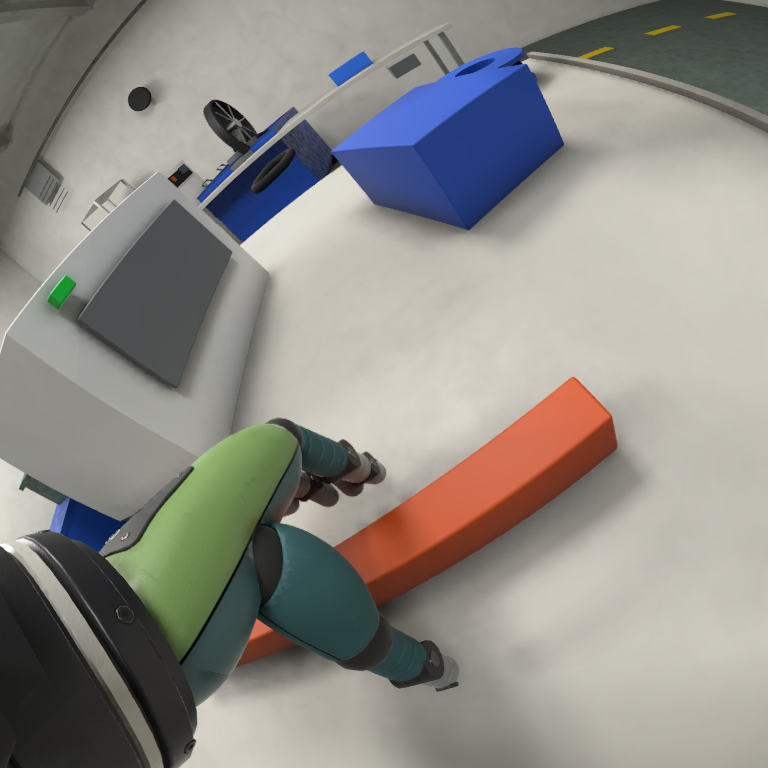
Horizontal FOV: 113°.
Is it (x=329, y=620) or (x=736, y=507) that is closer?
(x=329, y=620)

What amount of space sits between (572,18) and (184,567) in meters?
6.376

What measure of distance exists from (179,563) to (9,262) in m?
8.960

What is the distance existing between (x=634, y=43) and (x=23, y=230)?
30.532 ft

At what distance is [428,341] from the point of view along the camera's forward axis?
29.0cm

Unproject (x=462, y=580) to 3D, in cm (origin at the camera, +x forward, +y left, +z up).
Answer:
(17.9, -4.0, -10.0)

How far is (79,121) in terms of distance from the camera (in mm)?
3546

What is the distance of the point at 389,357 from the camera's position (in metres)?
0.307

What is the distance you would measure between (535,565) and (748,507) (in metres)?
0.106

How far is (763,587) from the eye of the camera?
0.293ft

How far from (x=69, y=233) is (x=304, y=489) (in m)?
7.651

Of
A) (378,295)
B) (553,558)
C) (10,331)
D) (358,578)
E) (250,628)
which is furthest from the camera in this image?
(378,295)

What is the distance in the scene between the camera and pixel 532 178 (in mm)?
328

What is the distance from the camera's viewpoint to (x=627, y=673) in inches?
4.26

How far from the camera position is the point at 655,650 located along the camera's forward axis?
10.7 cm

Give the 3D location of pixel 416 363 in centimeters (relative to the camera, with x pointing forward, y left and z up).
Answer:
(28.5, -2.4, 1.5)

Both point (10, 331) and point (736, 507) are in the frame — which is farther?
point (10, 331)

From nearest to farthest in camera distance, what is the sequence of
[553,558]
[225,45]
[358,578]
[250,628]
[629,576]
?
[250,628] < [358,578] < [629,576] < [553,558] < [225,45]

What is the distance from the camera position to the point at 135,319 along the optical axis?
12.67 inches

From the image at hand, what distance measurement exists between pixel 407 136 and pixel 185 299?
292mm

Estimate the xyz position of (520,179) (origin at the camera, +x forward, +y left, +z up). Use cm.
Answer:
(33.0, -13.4, 20.1)

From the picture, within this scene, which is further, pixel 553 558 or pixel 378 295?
pixel 378 295

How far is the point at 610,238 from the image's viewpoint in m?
0.235
